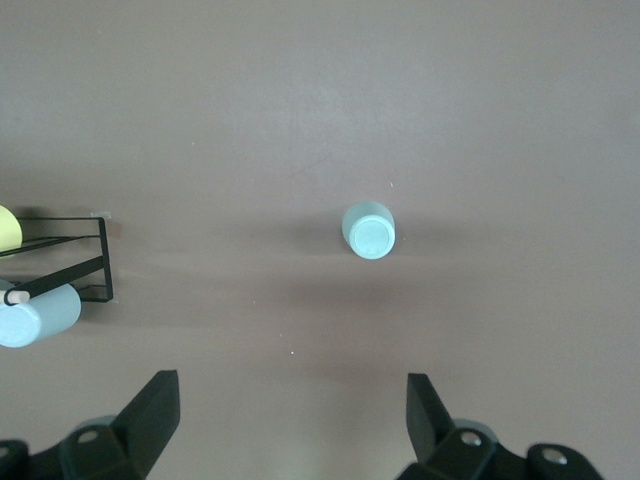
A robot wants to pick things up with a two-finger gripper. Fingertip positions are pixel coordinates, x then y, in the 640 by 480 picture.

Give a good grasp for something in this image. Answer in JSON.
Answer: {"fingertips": [[340, 240], [400, 217]]}

